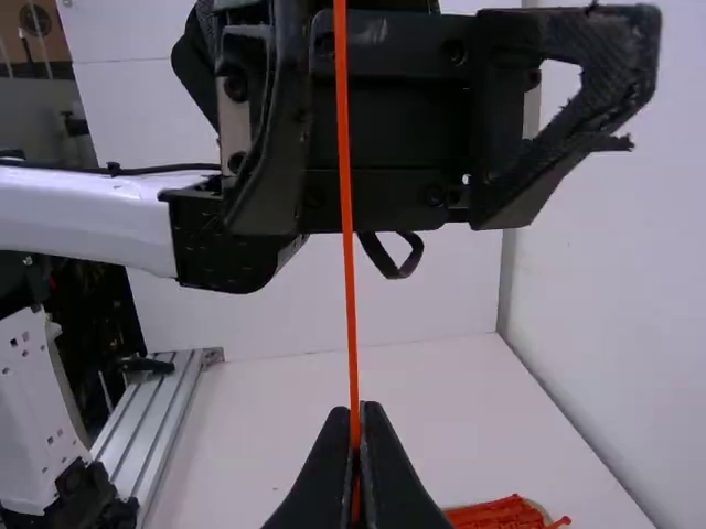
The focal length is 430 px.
Q1. Pixel column 667, row 205 is how far from pixel column 119, row 412? (Unit: centimetres) Roughly is fine. Tell me briefly.
A1. Around 89cm.

Q2. What depth does the camera see pixel column 414, row 137 at? (Unit: centimetres) Roughly is fine. Tell me briefly.
A2. It's about 14cm away.

Q3. Say how far pixel column 414, row 137 is from pixel column 613, row 356. (Unit: centimetres) Roughly is fine. Tell me briefly.
A3. Around 65cm, point to point.

Q4. how much behind pixel column 28, row 177 is pixel column 119, row 412
(Unit: centimetres) Roughly is fine. Tell me briefly.
A4. About 48cm further away.

Q5. Give me the depth of pixel column 57, row 248. (Unit: centimetres) Roughly is fine. Tell me briefly.
A5. I'd estimate 27cm.

Q6. Identify whichever of pixel column 613, row 356 and pixel column 348, row 475 lies farther from the camera. Tell me briefly.
A6. That's pixel column 613, row 356.

Q7. Roughly how far is pixel column 28, row 177 from pixel column 348, row 475 in the actual scene? (Unit: centimetres) Roughly is fine. Tell me briefly.
A7. 30cm

